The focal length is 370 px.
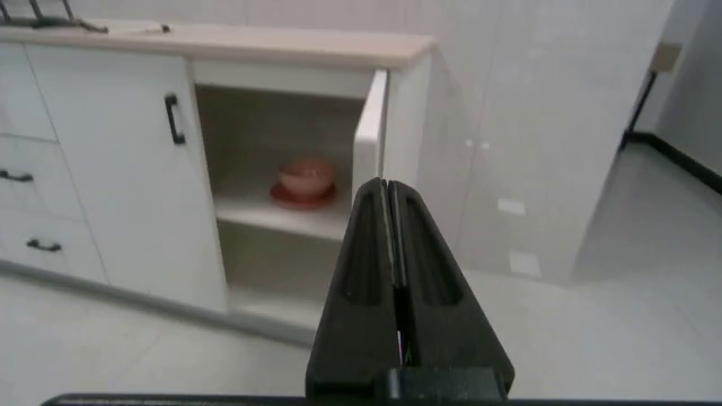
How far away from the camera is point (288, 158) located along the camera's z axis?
1156 millimetres

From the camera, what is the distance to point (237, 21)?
4.047ft

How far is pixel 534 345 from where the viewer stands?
107.3 cm

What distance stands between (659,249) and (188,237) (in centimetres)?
182.8

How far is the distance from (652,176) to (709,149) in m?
0.290

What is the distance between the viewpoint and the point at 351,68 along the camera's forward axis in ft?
2.099

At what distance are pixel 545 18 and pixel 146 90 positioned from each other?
3.365 ft

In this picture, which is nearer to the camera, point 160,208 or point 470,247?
point 160,208

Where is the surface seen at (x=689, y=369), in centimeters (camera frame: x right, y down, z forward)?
(93.5, 47.1, 101.7)

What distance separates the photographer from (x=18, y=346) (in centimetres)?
101.8

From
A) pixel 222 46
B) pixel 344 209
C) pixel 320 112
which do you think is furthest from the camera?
pixel 320 112

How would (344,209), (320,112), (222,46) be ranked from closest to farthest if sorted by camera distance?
(222,46), (344,209), (320,112)

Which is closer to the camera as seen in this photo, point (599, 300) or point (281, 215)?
point (281, 215)

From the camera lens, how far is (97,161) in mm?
876

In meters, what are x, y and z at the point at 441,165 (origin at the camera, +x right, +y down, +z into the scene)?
(0.294, -0.129, 1.283)

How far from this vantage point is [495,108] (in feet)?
3.762

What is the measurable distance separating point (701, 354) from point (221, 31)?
64.67 inches

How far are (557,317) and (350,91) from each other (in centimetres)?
101.7

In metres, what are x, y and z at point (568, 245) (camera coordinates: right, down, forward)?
(0.751, 0.154, 1.296)

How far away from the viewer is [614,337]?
1110mm

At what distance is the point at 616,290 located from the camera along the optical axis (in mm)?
1304

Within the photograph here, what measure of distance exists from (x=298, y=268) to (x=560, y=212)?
2.962 ft

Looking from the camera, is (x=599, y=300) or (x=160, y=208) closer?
(x=160, y=208)
